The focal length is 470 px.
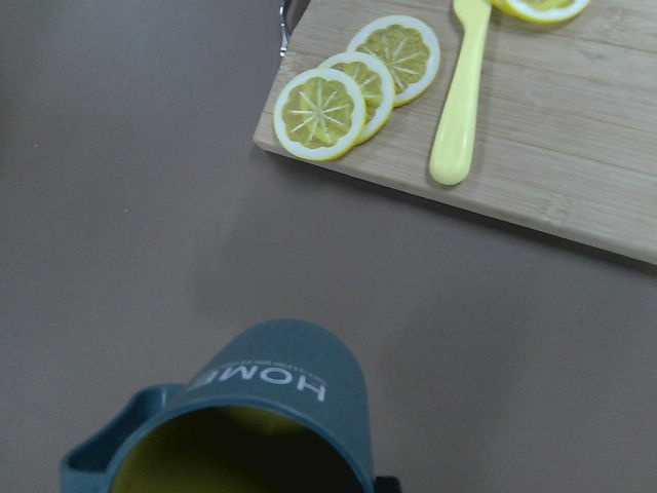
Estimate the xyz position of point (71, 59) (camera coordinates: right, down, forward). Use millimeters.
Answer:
(-202, -146, 371)

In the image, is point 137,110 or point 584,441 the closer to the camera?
point 584,441

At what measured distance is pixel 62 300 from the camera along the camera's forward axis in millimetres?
337

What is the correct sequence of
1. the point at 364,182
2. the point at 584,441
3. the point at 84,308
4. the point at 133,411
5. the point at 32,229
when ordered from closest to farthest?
1. the point at 133,411
2. the point at 584,441
3. the point at 364,182
4. the point at 84,308
5. the point at 32,229

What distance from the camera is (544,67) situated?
26.8 centimetres

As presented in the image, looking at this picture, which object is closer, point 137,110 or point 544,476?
point 544,476

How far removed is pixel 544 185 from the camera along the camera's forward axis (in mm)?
259

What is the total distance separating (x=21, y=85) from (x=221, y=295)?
249 millimetres

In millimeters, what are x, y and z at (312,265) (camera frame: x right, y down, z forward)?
(-11, 13, 297)

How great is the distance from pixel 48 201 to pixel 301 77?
8.40 inches

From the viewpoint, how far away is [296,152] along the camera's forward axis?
290 mm

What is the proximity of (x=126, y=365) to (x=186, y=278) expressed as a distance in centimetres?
7.0

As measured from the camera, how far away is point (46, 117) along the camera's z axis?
1.204 feet

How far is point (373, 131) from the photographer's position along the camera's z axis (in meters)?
0.279

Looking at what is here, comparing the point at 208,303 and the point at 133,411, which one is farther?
the point at 208,303

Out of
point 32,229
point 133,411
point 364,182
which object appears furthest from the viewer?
point 32,229

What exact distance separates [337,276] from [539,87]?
0.159 meters

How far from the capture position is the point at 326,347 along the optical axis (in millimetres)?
175

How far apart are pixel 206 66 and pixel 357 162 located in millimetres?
141

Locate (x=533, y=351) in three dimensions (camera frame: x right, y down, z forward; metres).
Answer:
(0.111, 0.059, 0.260)

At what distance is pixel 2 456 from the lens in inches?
12.91

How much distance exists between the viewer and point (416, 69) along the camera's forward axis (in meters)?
0.283

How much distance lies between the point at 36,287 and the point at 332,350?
0.895 ft
